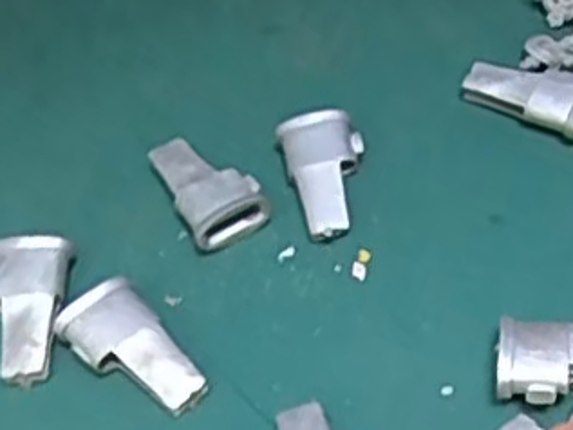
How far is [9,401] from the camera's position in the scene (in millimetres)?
439

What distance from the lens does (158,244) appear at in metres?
0.482

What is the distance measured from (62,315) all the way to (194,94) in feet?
0.469

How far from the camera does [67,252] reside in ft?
1.544

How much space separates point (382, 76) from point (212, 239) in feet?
0.430

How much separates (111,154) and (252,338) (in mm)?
129

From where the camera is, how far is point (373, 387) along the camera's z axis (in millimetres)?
425

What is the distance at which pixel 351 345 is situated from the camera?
17.30 inches

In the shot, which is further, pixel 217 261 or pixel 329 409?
pixel 217 261

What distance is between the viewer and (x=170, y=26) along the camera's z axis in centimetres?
57.4

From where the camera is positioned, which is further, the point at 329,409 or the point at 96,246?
the point at 96,246

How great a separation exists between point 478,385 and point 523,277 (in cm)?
5.8

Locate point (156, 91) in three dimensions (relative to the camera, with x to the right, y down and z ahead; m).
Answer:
(-0.065, -0.062, 0.544)

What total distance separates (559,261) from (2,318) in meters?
0.237

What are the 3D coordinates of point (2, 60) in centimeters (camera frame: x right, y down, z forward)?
(-14.7, -8.1, 57.4)

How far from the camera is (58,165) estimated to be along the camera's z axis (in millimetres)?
519

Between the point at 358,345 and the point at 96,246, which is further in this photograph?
the point at 96,246

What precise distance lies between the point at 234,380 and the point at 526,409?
0.118 m

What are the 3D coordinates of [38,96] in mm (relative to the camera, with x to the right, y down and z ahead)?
(-124, -60, 553)

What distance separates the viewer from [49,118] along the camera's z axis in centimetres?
54.1

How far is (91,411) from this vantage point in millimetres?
432
